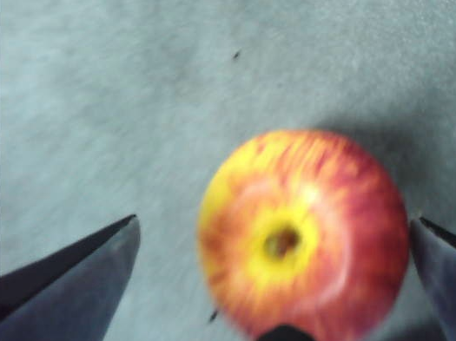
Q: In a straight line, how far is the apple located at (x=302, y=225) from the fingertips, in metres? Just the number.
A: 0.020
